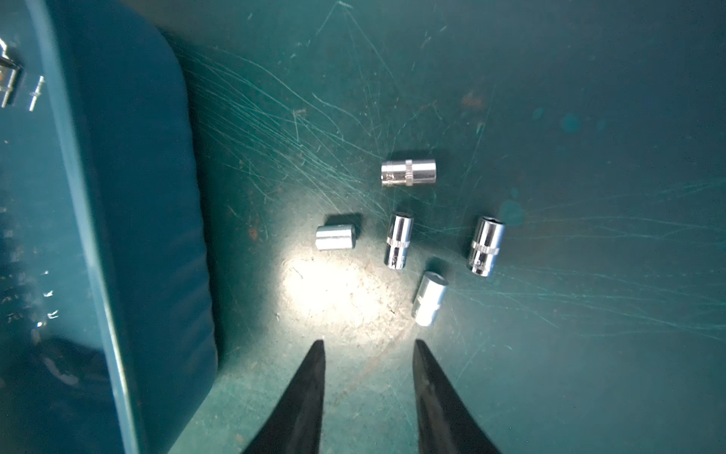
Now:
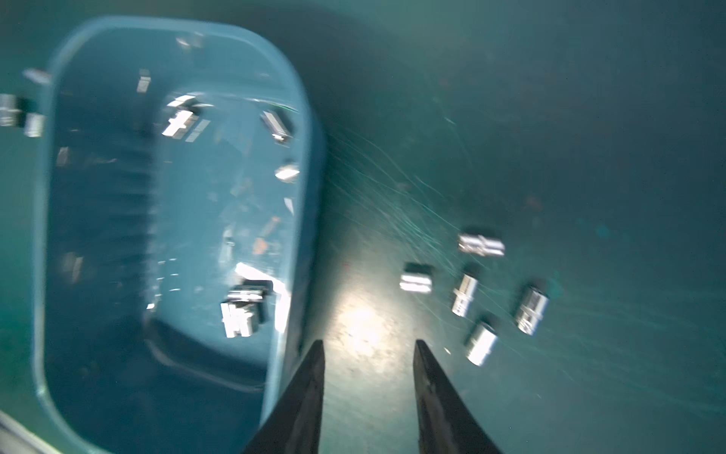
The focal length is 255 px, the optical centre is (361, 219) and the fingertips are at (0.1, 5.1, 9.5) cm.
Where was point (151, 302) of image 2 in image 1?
[41, 320]
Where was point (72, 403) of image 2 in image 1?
out of view
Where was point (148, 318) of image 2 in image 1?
[40, 336]
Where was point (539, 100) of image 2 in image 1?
out of view
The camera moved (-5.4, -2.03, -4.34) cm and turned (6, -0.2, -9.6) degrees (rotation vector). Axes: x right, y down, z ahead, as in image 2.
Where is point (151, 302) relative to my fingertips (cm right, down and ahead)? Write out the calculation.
Match in image 1: (41, 320)
Lens distortion: small
Without the rotation = (41, 320) rotated by (-6, 0.2, 9.6) degrees = (17, 294)
Parallax in x = 17 - 151 = -134 px
Pixels from centre = 17 - 361 = -344 px
Depth = (focal length × move right - pixels from centre × move ahead) / parallax = (255 × (-5.4) - (-344) × (-4.34)) / (-134) = (-1377 - 1492.96) / (-134) = -2869.96 / (-134) = 21.4 cm
Right of the camera ≈ -17.7 cm
Down from the camera ≈ 6.5 cm
From the fingertips = (right, down, depth) - fingertips = (-17.7, 6.5, 21.4) - (0.1, 5.1, 9.5) = (-17.8, 1.4, 11.9) cm
Between the fingers? no
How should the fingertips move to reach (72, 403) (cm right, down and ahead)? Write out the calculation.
Match in image 1: out of view, so can't triangulate
Depth by eye ≈ 16.1 cm
Right of the camera ≈ -18.3 cm
Down from the camera ≈ 10.9 cm
From the fingertips = (right, down, depth) - fingertips = (-18.3, 10.9, 16.1) - (0.1, 5.1, 9.5) = (-18.4, 5.8, 6.6) cm
Between the fingers? no
